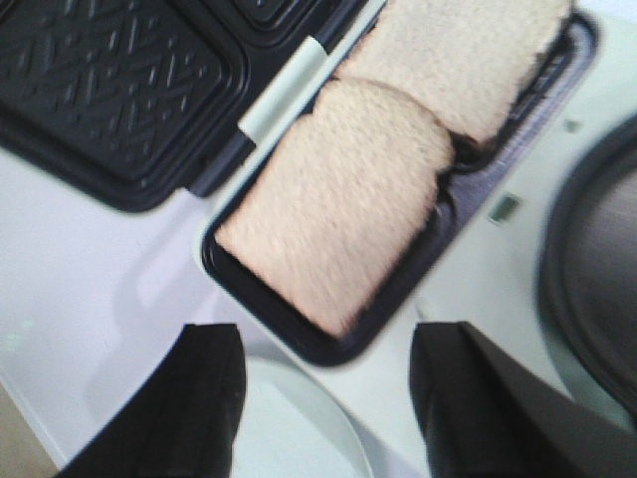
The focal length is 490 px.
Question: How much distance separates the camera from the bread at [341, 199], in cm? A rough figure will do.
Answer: 24 cm.

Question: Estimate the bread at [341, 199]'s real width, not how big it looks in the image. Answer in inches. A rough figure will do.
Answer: 5 in.

